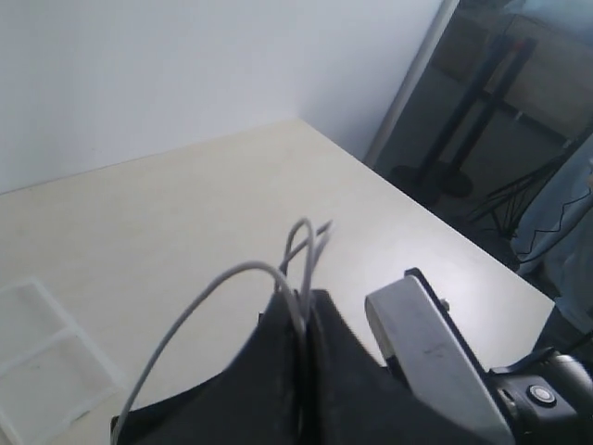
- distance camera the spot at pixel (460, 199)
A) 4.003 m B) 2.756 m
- B) 2.756 m
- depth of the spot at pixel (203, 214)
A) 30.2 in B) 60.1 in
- A) 30.2 in
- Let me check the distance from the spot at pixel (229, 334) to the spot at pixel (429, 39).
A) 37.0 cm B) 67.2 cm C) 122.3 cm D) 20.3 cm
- C) 122.3 cm
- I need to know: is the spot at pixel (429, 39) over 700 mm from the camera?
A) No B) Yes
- B) Yes
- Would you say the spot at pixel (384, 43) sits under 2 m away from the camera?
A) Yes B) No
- A) Yes
